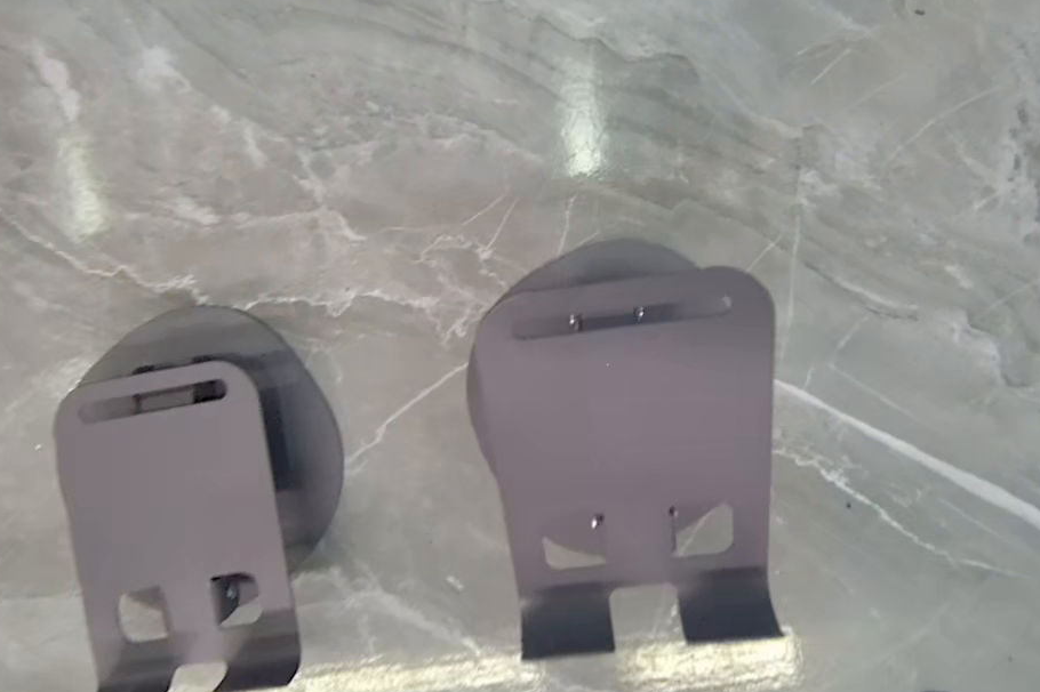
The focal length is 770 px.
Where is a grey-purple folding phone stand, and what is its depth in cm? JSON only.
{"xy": [623, 351], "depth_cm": 15.4}
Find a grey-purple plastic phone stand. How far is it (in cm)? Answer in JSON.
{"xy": [197, 426], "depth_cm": 21.5}
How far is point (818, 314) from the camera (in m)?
0.230
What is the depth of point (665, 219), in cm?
23.3
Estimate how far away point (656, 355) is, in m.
0.155
